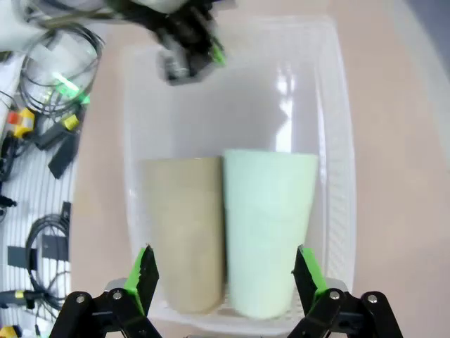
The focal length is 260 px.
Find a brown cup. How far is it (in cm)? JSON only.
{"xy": [184, 233], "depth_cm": 23.3}
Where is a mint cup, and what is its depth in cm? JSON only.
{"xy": [270, 228], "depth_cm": 20.3}
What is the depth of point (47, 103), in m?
0.571
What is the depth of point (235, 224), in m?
0.222
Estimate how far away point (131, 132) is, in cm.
38.4
